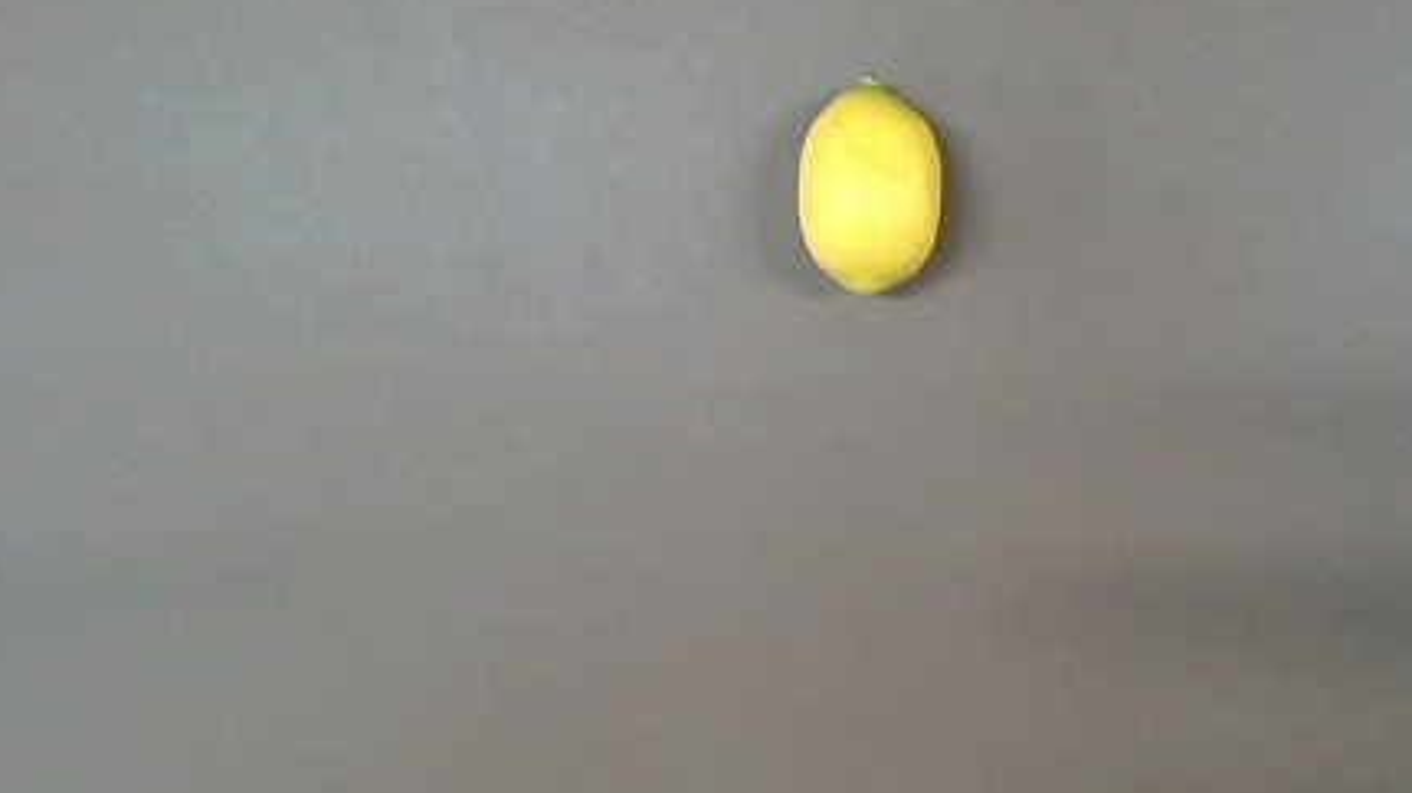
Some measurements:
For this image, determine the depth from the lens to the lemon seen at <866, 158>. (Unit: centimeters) approx. 53.2cm
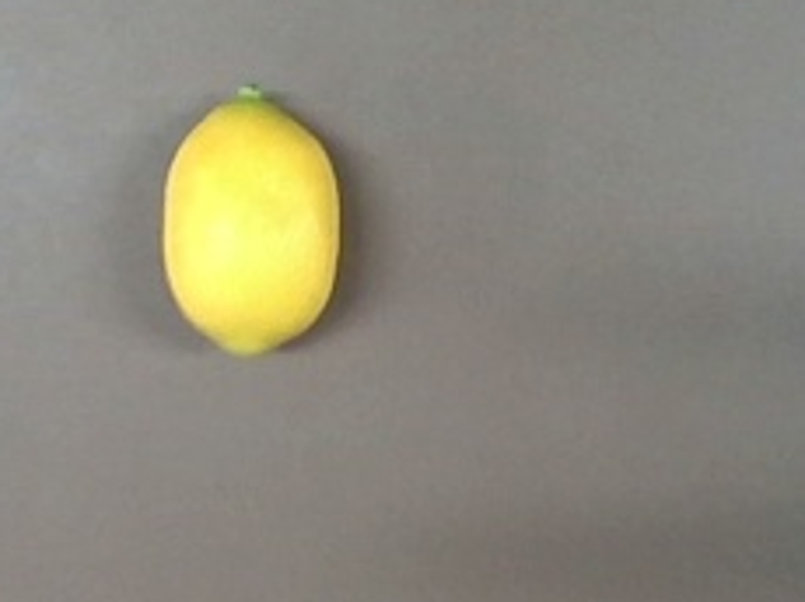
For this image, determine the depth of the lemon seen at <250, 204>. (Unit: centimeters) approx. 46.1cm
